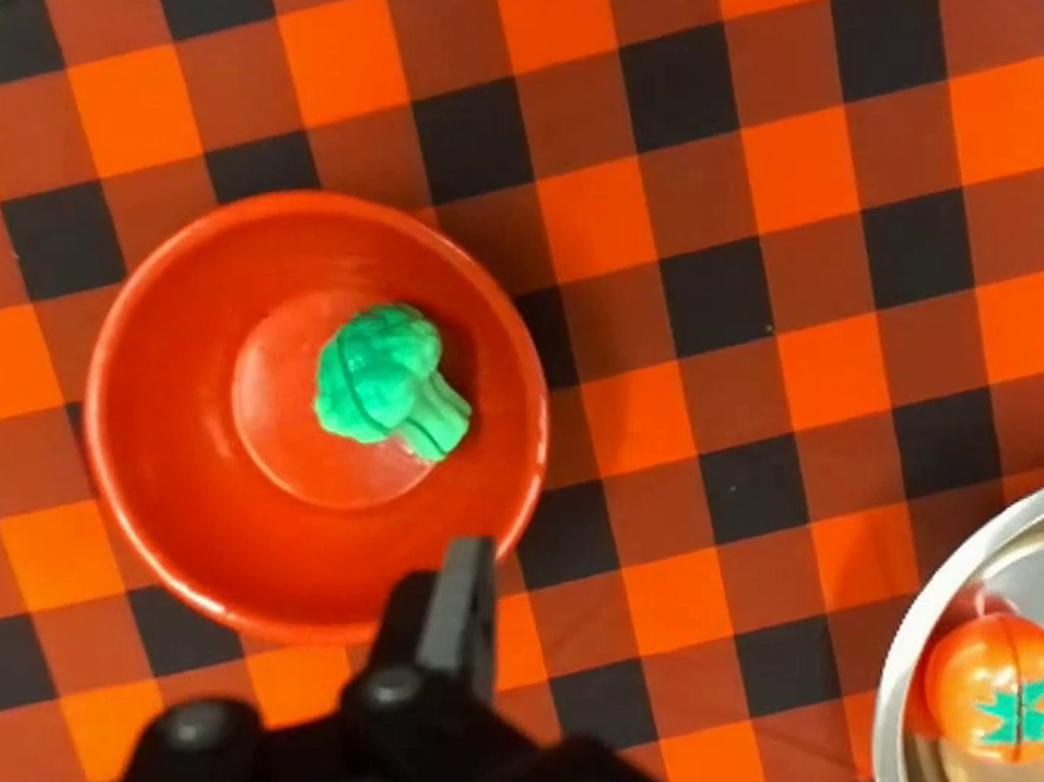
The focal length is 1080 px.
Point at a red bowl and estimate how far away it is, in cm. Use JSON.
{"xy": [149, 483], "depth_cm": 41.4}
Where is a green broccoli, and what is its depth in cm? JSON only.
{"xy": [390, 379], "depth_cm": 39.7}
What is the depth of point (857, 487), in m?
0.450
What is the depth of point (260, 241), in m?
0.396
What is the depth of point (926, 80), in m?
0.418
